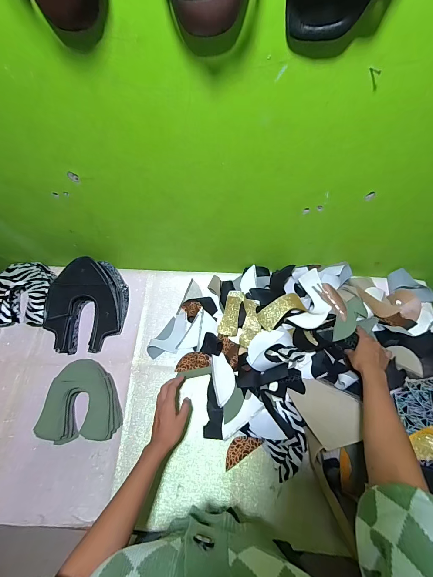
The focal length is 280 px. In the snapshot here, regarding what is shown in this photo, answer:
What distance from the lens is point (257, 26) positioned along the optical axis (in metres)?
0.31

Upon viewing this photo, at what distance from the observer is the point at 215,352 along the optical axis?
2.303ft

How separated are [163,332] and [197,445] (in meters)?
0.28

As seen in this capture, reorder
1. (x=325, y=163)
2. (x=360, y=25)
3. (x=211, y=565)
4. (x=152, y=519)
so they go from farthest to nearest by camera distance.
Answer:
(x=152, y=519) → (x=325, y=163) → (x=360, y=25) → (x=211, y=565)

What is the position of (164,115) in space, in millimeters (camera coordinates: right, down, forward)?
(-78, -258, 413)

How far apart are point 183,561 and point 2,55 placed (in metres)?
0.61

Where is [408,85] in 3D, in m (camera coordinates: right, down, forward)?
(0.246, -0.260, 0.353)

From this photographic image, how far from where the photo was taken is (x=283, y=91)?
369mm

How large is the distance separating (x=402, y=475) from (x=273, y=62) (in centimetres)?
54.5

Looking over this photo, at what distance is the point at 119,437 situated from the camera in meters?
0.64

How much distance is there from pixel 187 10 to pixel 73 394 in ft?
2.38

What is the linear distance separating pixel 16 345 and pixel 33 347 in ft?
0.16

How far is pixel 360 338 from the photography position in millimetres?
623

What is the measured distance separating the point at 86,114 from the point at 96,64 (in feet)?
0.25

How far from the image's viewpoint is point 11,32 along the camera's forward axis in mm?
336

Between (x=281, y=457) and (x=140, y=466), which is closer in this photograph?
(x=140, y=466)

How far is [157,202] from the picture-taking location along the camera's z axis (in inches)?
22.65

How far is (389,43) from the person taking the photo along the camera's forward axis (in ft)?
1.05

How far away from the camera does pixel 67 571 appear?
34.6 cm

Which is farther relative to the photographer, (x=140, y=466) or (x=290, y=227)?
(x=290, y=227)

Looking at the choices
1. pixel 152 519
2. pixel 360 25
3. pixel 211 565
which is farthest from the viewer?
pixel 152 519

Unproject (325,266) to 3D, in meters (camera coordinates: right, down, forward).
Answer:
(0.295, -0.060, 0.749)
